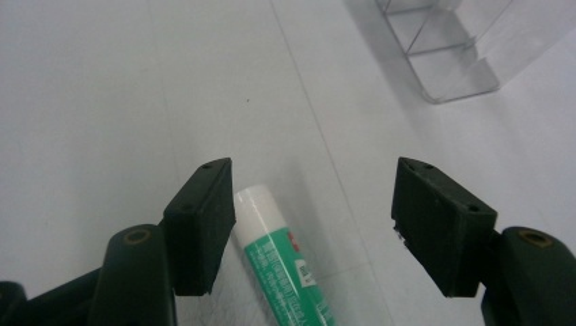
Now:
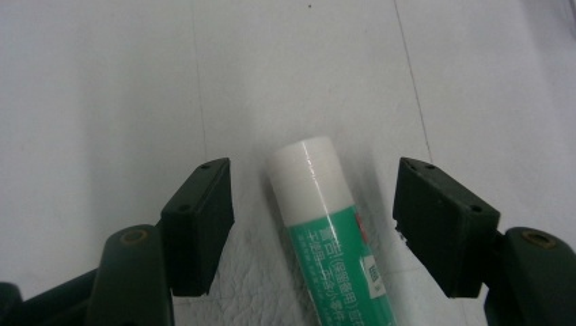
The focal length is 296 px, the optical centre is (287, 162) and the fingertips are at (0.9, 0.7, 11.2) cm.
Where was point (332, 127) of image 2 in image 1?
[266, 170]
